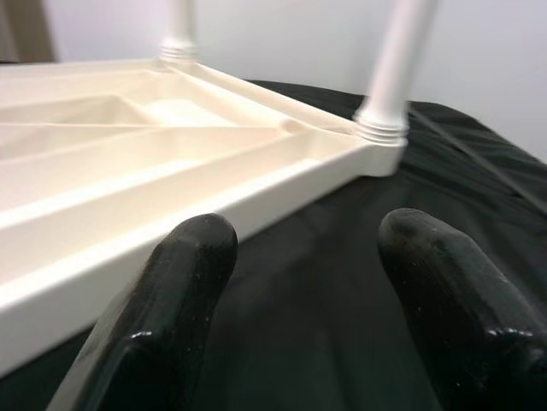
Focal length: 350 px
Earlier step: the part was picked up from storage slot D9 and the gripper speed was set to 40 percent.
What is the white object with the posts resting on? The white object is resting on a black cloth-like surface.
Could you tell me how far apart the corner leg @ <395, 68> and point <320, 204> really are? Measure in metres. Round it. Number only. 0.13
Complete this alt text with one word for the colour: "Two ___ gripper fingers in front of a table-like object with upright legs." Black
Point <285, 310> and point <320, 204>: how much farther off is the second one? Measure in metres. Round it. Number only. 0.09
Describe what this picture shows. Two black gripper fingers point toward an upside-down white table-like object with upright legs, lying on a black surface in front of a pale wall.
Who is nearer to the camera, the corner leg @ <395, 68> or point <386, 255>? point <386, 255>
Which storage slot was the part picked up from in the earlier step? The part was picked up from storage slot D9.
